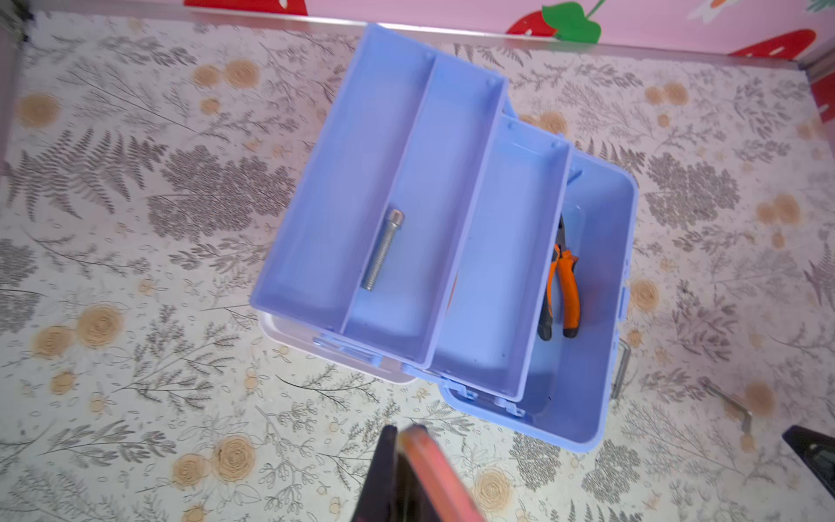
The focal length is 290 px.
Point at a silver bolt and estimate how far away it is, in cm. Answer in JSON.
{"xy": [395, 216], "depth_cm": 21.7}
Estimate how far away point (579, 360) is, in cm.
30.3
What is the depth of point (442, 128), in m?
0.249
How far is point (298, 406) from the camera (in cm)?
29.9
